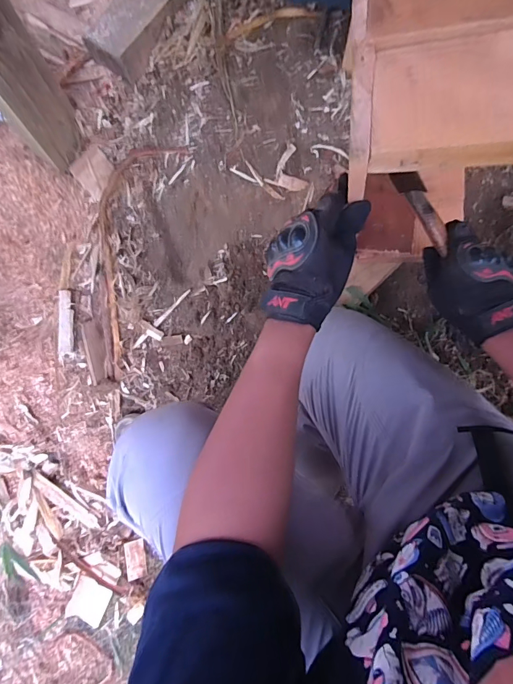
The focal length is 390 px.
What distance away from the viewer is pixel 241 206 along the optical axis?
788 millimetres

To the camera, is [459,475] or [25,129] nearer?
[459,475]

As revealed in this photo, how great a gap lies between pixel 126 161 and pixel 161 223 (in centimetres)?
14.2

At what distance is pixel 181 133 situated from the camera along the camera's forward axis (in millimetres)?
785

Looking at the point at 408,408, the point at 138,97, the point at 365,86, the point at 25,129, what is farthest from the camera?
the point at 138,97

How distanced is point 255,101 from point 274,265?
534 mm

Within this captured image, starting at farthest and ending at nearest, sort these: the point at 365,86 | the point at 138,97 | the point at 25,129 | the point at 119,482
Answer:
the point at 138,97
the point at 25,129
the point at 119,482
the point at 365,86

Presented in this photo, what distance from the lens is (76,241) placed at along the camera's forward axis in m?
0.828

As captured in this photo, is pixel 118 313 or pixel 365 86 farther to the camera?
pixel 118 313

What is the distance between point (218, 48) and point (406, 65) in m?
0.628

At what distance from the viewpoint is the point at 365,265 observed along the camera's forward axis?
2.256 ft

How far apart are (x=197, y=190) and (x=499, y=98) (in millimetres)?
605

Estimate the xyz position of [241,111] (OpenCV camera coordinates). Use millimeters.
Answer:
(-29, -460, 771)

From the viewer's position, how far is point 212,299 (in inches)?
32.34

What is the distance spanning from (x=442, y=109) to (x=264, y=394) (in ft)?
0.923

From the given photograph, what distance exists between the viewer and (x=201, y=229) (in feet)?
2.694

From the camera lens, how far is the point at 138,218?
0.840 m

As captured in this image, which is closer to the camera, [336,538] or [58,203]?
[336,538]

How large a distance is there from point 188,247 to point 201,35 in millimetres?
417

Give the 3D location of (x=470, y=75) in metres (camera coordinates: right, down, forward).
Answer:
(0.167, -0.207, 0.301)

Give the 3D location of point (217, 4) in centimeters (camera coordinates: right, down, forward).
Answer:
(-7.8, -67.8, 77.6)

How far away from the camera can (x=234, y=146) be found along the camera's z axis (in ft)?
2.547

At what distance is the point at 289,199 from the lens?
30.39 inches
